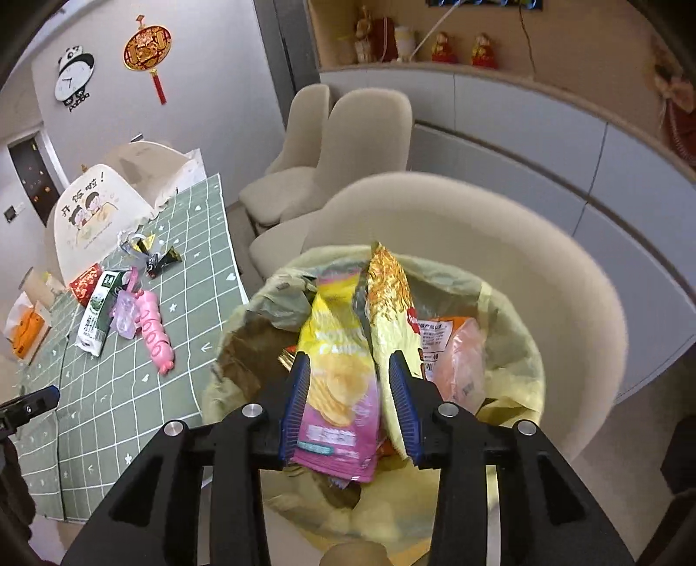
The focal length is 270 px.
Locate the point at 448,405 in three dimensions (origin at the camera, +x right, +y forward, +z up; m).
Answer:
(0.033, 0.078, -0.037)

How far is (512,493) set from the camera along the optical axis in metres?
0.047

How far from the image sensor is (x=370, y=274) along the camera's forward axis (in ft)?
0.664

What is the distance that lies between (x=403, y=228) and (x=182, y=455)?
22.6 cm

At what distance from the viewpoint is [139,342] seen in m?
0.290

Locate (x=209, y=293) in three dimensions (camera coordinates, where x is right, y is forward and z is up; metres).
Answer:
(-0.186, 0.327, -0.002)

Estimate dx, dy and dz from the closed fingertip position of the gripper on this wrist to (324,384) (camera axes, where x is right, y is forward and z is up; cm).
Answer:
(-1.6, 3.0, -2.0)

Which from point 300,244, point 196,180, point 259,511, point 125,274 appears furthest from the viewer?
point 300,244

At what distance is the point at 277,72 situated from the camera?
1373 millimetres

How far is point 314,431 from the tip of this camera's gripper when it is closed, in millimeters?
50

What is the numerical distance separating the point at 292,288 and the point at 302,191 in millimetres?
1047

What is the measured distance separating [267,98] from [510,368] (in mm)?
2260

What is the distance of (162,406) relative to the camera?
0.224 m

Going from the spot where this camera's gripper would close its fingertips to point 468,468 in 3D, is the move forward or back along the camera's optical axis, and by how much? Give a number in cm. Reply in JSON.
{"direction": "back", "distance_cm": 7.7}

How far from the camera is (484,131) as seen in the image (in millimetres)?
543

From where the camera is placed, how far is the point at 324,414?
0.147 metres

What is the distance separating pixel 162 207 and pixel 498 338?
29.97 inches

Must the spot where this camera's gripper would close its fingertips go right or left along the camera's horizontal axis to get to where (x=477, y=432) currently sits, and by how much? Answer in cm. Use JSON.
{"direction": "right", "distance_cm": 3.7}

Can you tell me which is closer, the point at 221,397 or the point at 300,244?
the point at 221,397

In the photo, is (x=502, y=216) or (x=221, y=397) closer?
(x=221, y=397)

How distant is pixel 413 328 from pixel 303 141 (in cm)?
129.9

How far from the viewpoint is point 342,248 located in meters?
0.237

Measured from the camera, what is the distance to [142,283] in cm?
37.2

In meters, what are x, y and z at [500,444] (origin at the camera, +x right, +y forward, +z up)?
(0.046, 0.062, -0.046)

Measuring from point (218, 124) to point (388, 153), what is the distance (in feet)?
5.489

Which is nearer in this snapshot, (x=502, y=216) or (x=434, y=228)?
(x=502, y=216)

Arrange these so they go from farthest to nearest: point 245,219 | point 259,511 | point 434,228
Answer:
1. point 245,219
2. point 434,228
3. point 259,511
